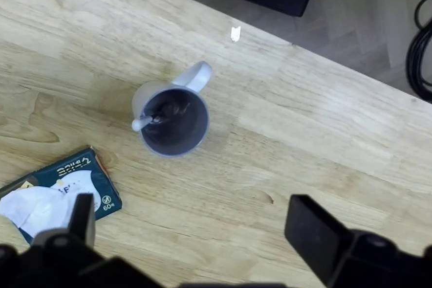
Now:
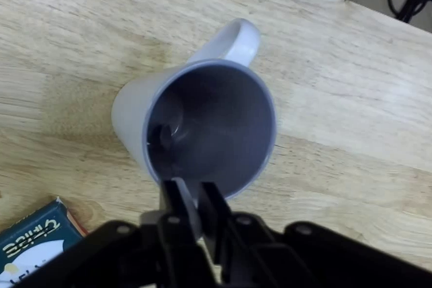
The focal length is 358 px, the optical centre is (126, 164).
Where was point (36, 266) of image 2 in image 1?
[74, 183]
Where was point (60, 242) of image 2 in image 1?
[89, 171]
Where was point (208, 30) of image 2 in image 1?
[196, 56]
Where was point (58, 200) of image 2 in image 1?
[91, 147]
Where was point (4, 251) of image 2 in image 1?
[57, 171]
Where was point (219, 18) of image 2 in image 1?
[203, 49]
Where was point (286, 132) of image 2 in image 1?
[242, 125]
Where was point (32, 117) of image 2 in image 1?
[82, 97]
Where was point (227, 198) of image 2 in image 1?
[175, 155]
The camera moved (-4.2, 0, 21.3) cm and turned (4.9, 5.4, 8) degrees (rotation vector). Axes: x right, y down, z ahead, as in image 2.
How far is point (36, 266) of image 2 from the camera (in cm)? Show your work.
Same point in image 1: (74, 183)
Lens distortion: small
Without the rotation = (74, 183) rotated by (-4.9, -5.4, -8) degrees = (44, 224)
Parallax in y = 224 - 266 = -42 px
Pixels from centre = 224 - 164 = 60 px
Depth = (focal length * move down - pixels from centre * move ahead) / parallax = (358 * 0 - 60 * 21.3) / (-42) = (0 - 1278) / (-42) = -1278 / (-42) = 30.4 cm
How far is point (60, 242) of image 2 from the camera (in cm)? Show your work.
Same point in image 1: (89, 171)
Lens distortion: small
Without the rotation = (89, 171) rotated by (-4.9, -5.4, -8) degrees = (58, 210)
Parallax in y = 210 - 242 = -32 px
Pixels from centre = 210 - 164 = 46 px
Depth = (focal length * move down - pixels from centre * move ahead) / parallax = (358 * 0 - 46 * 21.3) / (-32) = (0 - 979.8) / (-32) = -979.8 / (-32) = 30.6 cm
